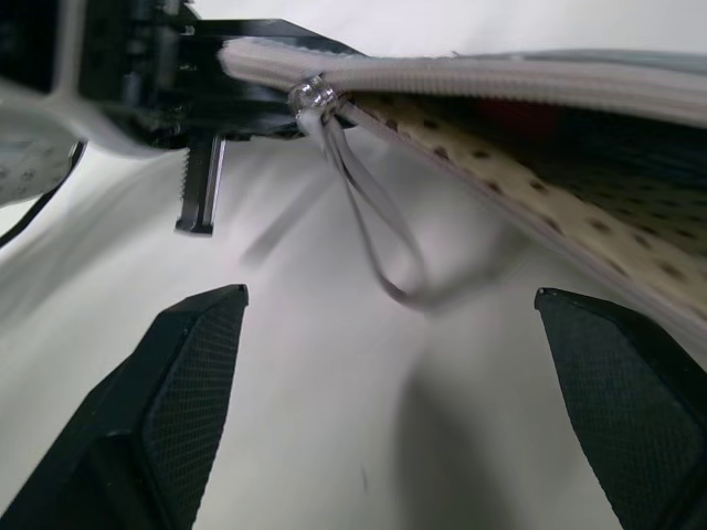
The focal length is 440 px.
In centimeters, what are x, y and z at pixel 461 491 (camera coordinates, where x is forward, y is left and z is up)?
(10.9, -2.9, -5.7)

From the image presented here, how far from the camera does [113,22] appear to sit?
0.398 feet

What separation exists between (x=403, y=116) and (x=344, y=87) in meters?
0.015

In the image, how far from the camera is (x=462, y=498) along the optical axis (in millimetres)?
108

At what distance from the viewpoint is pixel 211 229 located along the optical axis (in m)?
0.170

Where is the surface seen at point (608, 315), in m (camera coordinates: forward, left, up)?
(0.077, -0.046, -0.009)

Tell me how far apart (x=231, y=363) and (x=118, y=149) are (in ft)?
0.346

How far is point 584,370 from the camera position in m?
0.082

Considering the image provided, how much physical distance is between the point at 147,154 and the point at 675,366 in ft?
0.561

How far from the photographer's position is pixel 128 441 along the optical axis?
0.056 meters

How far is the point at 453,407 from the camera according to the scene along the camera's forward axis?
12.3 cm

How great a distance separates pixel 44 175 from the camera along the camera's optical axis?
8.86 inches

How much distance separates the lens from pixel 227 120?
14.4 cm

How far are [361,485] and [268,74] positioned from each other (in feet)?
0.368

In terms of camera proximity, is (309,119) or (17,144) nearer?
(309,119)

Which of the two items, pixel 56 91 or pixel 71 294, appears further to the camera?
pixel 71 294

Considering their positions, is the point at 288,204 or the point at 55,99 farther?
the point at 288,204
